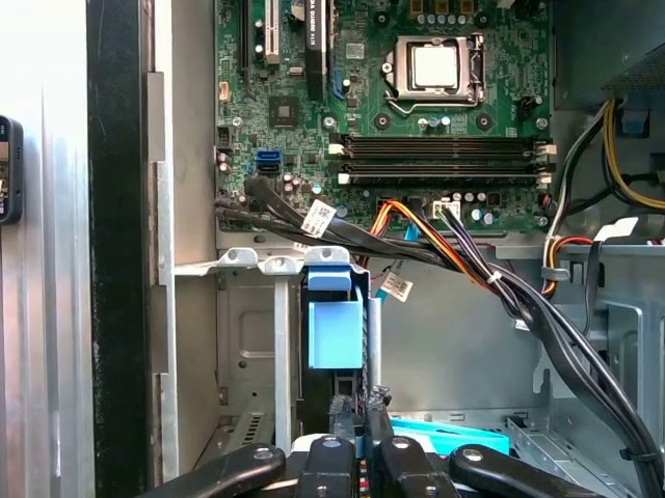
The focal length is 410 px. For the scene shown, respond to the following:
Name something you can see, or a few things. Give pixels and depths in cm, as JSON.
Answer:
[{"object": "disk", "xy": [447, 437], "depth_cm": 18.3}]

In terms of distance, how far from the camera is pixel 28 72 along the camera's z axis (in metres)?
0.305

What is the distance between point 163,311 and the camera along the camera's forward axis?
14.6 centimetres

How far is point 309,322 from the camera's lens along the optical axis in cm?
15.9

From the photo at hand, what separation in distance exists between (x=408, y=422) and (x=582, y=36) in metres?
0.279

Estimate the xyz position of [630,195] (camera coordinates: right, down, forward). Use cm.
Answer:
(19.7, -3.9, 27.0)

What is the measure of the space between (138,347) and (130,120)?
77 millimetres

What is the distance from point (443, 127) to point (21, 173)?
0.313 meters

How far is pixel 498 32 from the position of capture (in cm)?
29.8

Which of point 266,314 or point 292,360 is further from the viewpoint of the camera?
point 266,314

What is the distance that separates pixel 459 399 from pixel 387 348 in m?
0.072

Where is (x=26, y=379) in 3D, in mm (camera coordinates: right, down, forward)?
(-234, 96, 311)

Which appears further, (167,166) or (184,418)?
(184,418)

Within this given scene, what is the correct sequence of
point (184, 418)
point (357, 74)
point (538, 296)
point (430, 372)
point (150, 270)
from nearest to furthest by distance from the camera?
point (150, 270) → point (184, 418) → point (538, 296) → point (357, 74) → point (430, 372)

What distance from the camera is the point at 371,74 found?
11.69 inches

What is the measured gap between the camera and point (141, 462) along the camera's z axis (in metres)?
0.140

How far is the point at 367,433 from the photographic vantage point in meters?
0.137

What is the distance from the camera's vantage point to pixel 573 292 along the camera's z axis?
268mm
